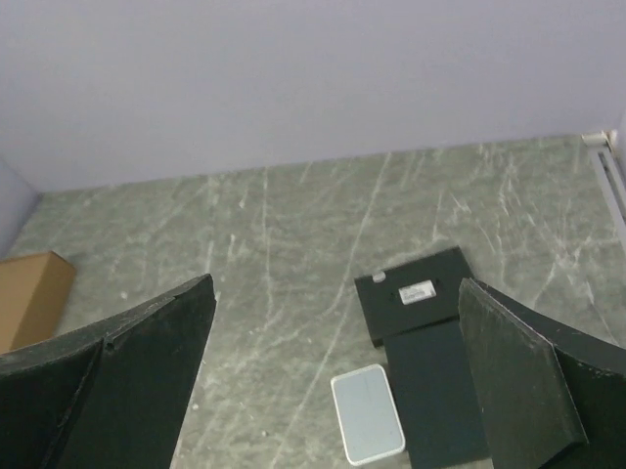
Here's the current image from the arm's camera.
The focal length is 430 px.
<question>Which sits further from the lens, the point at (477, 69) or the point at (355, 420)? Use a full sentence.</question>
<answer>For the point at (355, 420) versus the point at (477, 69), the deeper object is the point at (477, 69).</answer>
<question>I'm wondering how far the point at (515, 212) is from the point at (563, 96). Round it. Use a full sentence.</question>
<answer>The point at (563, 96) and the point at (515, 212) are 8 inches apart.</answer>
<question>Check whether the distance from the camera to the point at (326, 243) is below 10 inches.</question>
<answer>Nope.</answer>
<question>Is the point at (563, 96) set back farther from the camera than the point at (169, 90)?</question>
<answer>Nope.</answer>
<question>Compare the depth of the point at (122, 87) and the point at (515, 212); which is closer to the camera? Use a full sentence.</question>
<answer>Between the point at (122, 87) and the point at (515, 212), the one more in the foreground is the point at (515, 212).</answer>
